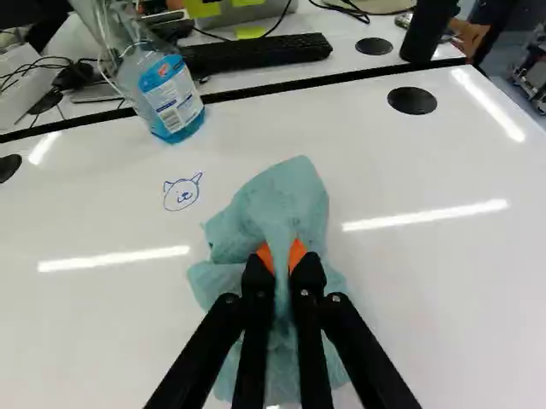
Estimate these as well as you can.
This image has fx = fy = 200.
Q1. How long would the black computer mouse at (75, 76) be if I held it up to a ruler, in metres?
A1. Around 0.10 m long.

